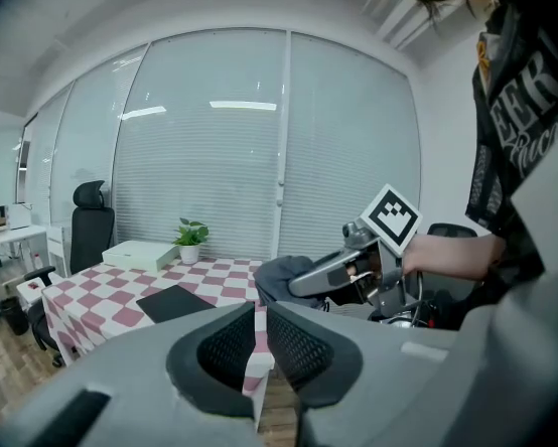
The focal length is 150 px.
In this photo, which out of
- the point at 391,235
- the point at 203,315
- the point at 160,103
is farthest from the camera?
the point at 160,103

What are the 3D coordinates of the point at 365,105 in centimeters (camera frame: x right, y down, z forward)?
(60.6, -81.1, 84.0)

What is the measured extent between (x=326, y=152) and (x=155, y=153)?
3.323 feet

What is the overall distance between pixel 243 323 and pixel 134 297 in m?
0.52

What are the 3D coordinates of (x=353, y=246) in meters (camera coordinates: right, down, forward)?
(0.102, 0.030, 0.200)

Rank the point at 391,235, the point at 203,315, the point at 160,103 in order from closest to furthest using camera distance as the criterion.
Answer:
the point at 203,315, the point at 391,235, the point at 160,103

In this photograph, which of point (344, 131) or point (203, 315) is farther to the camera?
point (344, 131)

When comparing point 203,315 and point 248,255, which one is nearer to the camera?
point 203,315

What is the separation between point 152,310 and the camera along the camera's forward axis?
0.29 metres

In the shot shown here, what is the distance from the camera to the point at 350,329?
0.07 meters

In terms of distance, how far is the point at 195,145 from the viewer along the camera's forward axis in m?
0.73

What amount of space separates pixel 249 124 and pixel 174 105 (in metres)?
0.50

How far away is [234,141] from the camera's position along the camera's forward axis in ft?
2.50

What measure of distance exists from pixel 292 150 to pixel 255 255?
2.051ft

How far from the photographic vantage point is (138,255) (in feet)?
1.64

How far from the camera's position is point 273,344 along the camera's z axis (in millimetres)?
93

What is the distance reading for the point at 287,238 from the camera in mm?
852

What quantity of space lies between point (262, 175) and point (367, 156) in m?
0.68

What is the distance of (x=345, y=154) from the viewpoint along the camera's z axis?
853mm

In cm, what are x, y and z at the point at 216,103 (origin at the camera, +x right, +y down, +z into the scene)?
(-34.9, -71.4, 71.5)

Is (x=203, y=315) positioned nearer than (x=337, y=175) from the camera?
Yes

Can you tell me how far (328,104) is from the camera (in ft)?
2.64

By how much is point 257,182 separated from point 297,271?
688 millimetres
